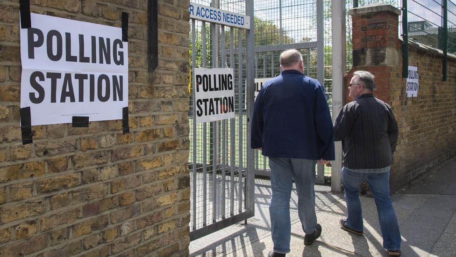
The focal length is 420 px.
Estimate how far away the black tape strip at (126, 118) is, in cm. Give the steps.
Edges: (124, 107), (125, 133)
Real span ≈ 18.2 cm
Apparent span = sqrt((125 - 124)^2 + (133 - 107)^2) = 26 px
Depth = focal length * real span / apparent span = 420 * 18.2 / 26 = 294.0 cm
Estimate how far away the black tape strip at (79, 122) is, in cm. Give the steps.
Edges: (72, 121), (89, 121)
Real span ≈ 10.6 cm
Apparent span = 89 - 72 = 17 px
Depth = focal length * real span / apparent span = 420 * 10.6 / 17 = 261.9 cm
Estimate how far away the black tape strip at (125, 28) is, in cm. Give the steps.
Edges: (125, 12), (125, 41)
Real span ≈ 20.1 cm
Apparent span = 41 - 12 = 29 px
Depth = focal length * real span / apparent span = 420 * 20.1 / 29 = 291.1 cm
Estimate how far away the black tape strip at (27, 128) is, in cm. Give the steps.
Edges: (24, 107), (27, 144)
Real span ≈ 20.3 cm
Apparent span = sqrt((27 - 24)^2 + (144 - 107)^2) = 37 px
Depth = focal length * real span / apparent span = 420 * 20.3 / 37 = 230.4 cm
